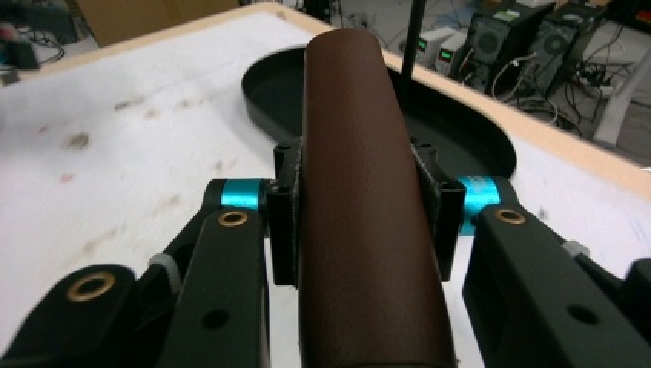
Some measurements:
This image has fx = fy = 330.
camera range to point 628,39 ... 1836 millimetres.
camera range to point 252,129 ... 347 millimetres.
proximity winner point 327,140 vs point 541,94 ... Point 327,140.
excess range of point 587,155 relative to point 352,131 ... 220 millimetres.
